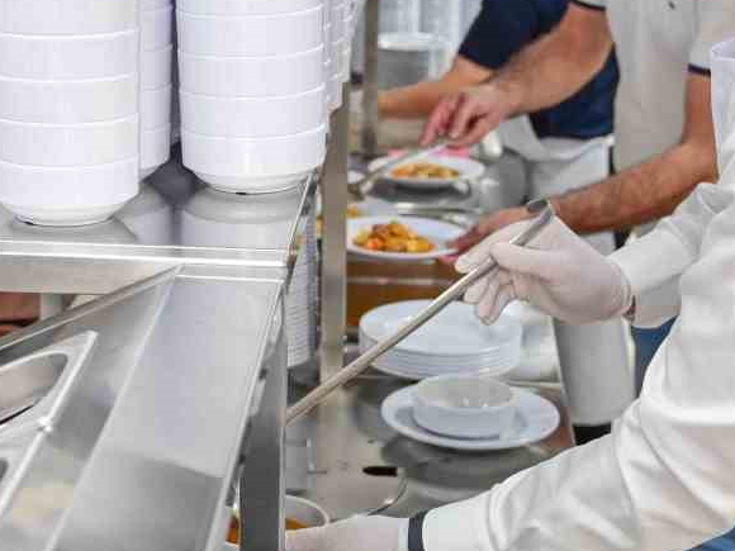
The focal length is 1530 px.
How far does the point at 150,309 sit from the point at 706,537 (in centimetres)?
47

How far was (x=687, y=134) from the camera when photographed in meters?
2.57

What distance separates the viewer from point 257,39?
119cm

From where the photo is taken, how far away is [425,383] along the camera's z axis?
198 cm

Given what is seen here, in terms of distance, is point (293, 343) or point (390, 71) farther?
point (390, 71)

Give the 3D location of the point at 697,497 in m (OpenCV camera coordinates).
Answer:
(0.24, 0.16, 1.19)

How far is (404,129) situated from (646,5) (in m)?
1.16

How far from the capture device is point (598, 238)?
123 inches

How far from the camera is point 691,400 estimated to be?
1.18 meters

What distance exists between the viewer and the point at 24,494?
0.79 meters

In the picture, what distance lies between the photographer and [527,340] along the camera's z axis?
231 centimetres

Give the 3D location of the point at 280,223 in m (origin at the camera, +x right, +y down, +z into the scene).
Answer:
(-0.07, -0.04, 1.18)

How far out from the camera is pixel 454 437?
6.21 feet

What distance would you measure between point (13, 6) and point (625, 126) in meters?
1.90

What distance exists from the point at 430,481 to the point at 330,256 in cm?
50

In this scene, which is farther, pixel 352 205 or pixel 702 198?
pixel 352 205

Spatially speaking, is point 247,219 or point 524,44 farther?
point 524,44

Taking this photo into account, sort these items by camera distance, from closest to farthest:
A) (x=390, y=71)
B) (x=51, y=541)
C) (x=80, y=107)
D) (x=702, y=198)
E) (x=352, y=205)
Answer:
(x=51, y=541) < (x=80, y=107) < (x=702, y=198) < (x=352, y=205) < (x=390, y=71)

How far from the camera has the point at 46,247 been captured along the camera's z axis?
3.57 ft

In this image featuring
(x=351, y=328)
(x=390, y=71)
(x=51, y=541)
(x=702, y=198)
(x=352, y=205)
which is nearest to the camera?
(x=51, y=541)

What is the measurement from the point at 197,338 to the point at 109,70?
22 centimetres

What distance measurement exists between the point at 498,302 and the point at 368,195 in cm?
148

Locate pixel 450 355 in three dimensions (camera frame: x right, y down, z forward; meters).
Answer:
(0.11, 0.11, 2.09)
